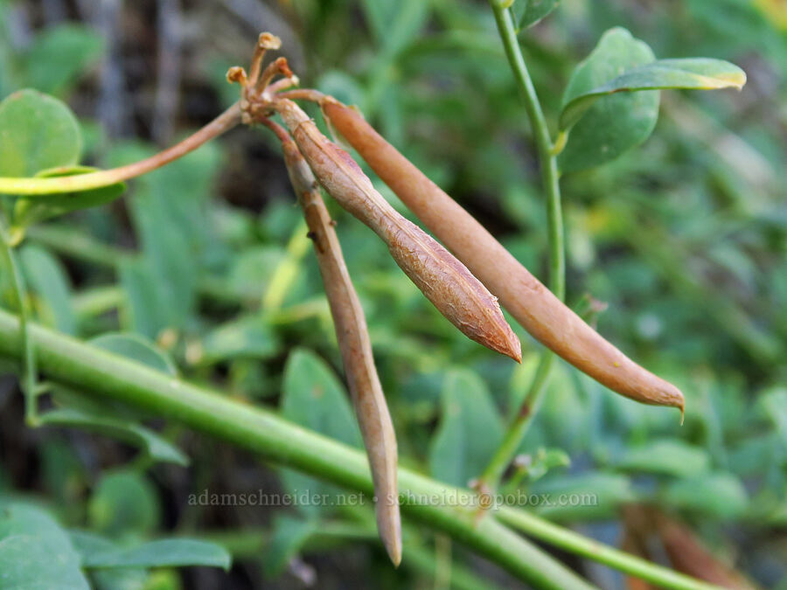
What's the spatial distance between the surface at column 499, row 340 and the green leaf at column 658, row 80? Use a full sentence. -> The Euclidean distance from the surface at column 499, row 340 to the green leaf at column 658, row 80 measures 24 mm.
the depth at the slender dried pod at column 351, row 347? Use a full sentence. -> The slender dried pod at column 351, row 347 appears at a camera distance of 77 mm.
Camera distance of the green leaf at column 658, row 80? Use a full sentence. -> In camera coordinates, the green leaf at column 658, row 80 has a depth of 77 mm.
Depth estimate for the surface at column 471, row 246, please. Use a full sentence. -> In this image, the depth of the surface at column 471, row 246 is roughly 73 mm.
